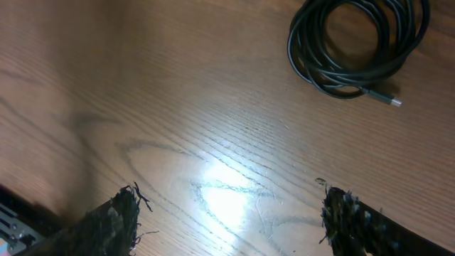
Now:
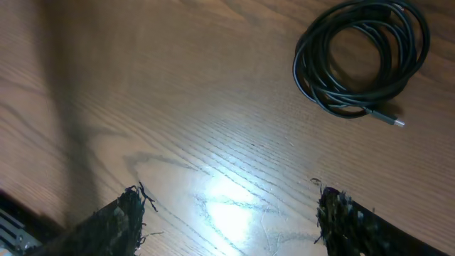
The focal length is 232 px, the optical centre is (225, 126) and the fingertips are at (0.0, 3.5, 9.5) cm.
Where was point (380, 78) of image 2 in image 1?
[377, 56]
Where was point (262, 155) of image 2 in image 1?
[257, 138]
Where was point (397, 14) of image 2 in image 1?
out of view
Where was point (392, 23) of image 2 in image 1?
out of view
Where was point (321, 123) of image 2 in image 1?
[316, 104]
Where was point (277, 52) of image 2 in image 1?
[271, 31]
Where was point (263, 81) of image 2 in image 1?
[257, 62]
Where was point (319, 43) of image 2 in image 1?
[315, 21]
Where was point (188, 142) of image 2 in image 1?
[181, 127]
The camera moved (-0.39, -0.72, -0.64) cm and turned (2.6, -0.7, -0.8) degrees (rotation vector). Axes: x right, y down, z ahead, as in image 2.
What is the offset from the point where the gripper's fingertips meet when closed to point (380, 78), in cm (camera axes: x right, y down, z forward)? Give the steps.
Same point in image 1: (377, 56)
Lens distortion: small
Corrected for the turn = (377, 56) rotated by (-2.6, 0.7, 0.8) degrees = (380, 69)
Shift in y = 69 - 78 = -9 px, too small to triangulate
Depth ≈ 21.9 cm
Right of the camera ≈ 14.9 cm
Down from the camera ≈ -4.6 cm
Offset = (right, down, depth) - fingertips = (14.9, -4.6, 21.9) - (0.0, 3.5, 9.5) = (14.9, -8.1, 12.4) cm
Between the fingers? no
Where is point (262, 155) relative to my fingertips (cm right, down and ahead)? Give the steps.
Same point in image 1: (257, 138)
Lens distortion: small
Corrected for the turn = (257, 138) rotated by (-2.6, 0.7, 0.8) degrees = (260, 149)
Shift in y = 149 - 155 = -6 px, too small to triangulate
Depth ≈ 26.0 cm
Right of the camera = (x - centre x) * depth / focal length = (262 - 225) * 26.0 / 232 = 4.1 cm
Down from the camera = (y - centre y) * depth / focal length = (155 - 126) * 26.0 / 232 = 3.2 cm
Offset = (right, down, depth) - fingertips = (4.1, 3.2, 26.0) - (0.0, 3.5, 9.5) = (4.1, -0.3, 16.5) cm
Between the fingers? no
